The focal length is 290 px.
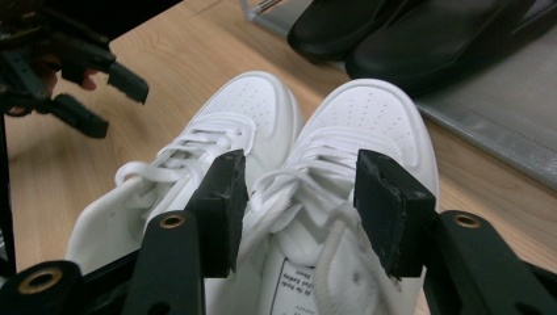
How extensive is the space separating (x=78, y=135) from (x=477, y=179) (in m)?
0.422

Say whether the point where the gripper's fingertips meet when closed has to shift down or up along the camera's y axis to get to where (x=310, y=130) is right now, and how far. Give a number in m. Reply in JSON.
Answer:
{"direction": "up", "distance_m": 0.027}

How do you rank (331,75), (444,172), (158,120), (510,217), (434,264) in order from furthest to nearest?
(158,120), (331,75), (444,172), (510,217), (434,264)

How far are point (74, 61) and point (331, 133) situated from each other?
0.241 metres

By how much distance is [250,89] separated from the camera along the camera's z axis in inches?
9.13

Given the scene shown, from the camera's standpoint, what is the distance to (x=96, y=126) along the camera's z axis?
221mm

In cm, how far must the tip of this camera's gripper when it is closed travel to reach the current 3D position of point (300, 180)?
2.9

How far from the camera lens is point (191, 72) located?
37.3 cm

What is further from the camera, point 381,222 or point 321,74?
point 321,74

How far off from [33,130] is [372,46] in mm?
437

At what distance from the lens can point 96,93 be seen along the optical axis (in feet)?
1.302

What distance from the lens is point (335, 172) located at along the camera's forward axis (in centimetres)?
14.6

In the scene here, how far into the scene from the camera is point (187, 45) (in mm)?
417

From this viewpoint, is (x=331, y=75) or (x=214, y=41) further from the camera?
(x=214, y=41)

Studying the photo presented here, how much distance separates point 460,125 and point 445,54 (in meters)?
0.061

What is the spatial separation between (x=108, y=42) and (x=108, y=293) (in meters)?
0.280

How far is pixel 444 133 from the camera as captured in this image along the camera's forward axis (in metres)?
0.238

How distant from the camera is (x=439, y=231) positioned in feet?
0.226

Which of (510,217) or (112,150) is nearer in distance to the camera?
(510,217)

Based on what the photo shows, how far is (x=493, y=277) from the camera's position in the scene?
0.052 metres

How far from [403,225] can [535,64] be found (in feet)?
0.931

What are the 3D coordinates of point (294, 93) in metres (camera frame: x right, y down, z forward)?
(0.019, -0.069, 0.305)

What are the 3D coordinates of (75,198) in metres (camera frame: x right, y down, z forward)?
(-0.207, 0.042, 0.291)

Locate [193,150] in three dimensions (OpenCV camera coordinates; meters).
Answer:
(-0.055, -0.005, 0.189)

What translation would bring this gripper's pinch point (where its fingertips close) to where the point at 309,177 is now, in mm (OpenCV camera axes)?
(7, 2, 33)

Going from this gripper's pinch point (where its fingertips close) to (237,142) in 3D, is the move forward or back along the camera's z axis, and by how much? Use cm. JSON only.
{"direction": "forward", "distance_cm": 7.8}

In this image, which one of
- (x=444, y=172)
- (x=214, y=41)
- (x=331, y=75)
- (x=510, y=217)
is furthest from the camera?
(x=214, y=41)
